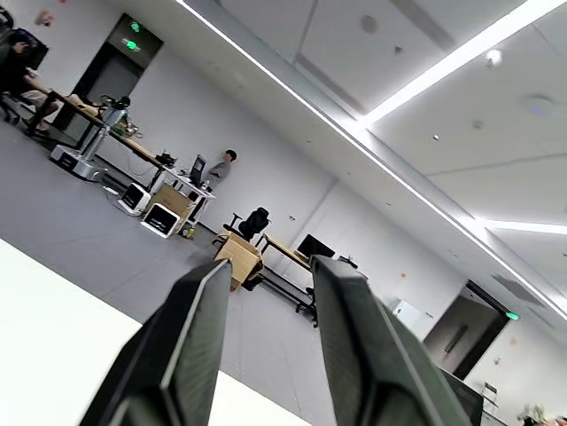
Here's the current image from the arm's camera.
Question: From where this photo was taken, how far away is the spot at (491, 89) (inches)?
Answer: 78 in

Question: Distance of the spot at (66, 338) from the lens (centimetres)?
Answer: 32 cm

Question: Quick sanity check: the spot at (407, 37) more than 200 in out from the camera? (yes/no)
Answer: no

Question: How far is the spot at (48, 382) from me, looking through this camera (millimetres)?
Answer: 266 mm

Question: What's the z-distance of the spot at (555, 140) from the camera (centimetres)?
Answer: 200 cm

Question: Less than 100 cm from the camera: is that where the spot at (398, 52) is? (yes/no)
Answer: no

